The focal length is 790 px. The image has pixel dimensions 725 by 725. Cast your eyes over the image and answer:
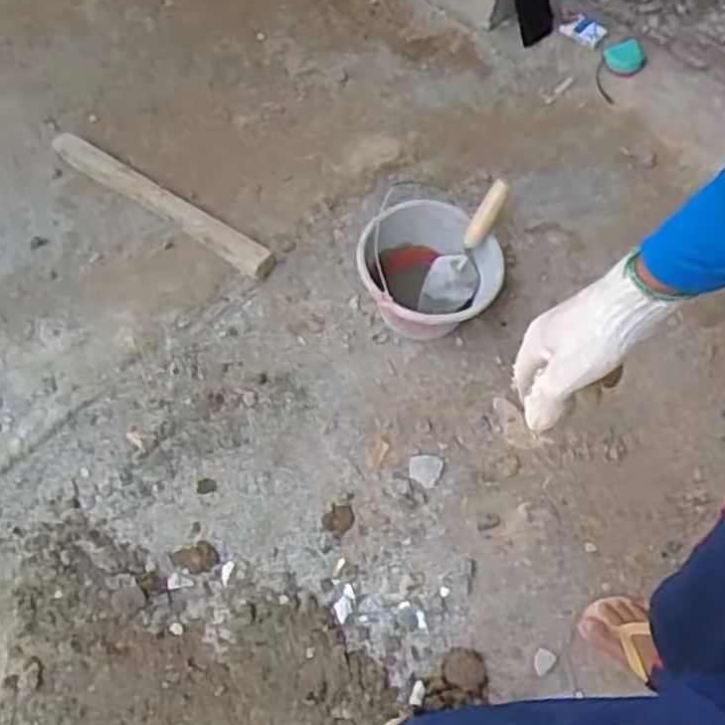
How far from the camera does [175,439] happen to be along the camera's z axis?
1358 millimetres

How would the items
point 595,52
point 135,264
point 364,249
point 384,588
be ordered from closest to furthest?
point 384,588 → point 364,249 → point 135,264 → point 595,52

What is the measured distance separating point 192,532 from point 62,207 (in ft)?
2.504

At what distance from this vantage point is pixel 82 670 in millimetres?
1167

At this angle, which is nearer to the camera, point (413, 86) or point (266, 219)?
point (266, 219)

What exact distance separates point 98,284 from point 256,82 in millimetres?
609

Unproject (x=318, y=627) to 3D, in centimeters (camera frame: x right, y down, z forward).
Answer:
(-6.7, 40.3, 120.0)

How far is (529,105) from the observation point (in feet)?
5.598

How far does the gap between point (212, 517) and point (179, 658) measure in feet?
0.733

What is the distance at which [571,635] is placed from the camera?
1.184 metres

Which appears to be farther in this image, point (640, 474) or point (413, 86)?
point (413, 86)

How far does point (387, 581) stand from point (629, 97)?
3.757 ft

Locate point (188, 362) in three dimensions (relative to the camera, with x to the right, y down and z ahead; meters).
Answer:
(-0.314, 0.000, 1.418)

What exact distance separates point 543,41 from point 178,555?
4.402ft

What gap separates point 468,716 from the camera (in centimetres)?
81.9

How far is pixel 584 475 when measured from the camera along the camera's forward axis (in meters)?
1.311

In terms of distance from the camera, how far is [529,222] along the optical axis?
154.0cm

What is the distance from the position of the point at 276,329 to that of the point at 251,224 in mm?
235

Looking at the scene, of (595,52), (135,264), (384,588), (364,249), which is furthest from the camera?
(595,52)

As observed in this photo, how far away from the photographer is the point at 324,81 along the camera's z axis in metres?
1.742

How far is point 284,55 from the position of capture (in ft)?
5.971

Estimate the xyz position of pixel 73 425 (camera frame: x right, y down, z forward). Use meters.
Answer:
(-0.504, 0.109, 1.368)

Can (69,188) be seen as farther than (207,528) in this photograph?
Yes
